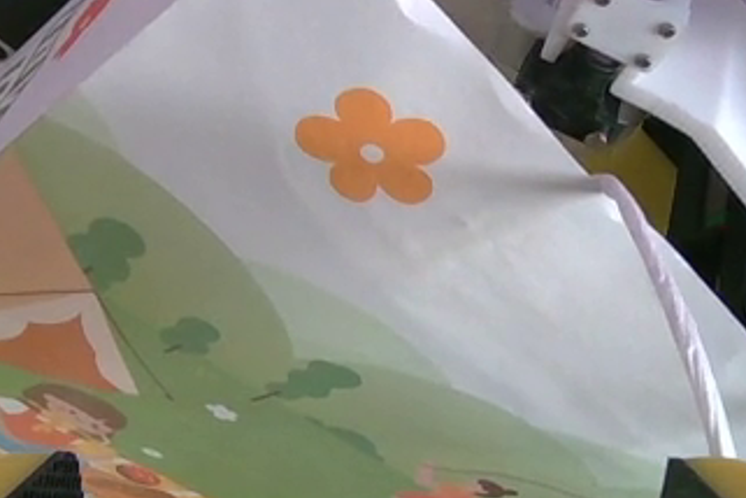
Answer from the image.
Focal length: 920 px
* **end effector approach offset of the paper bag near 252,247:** 7.9 cm
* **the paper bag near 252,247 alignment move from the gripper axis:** 2.3 cm left / 3.1 cm down
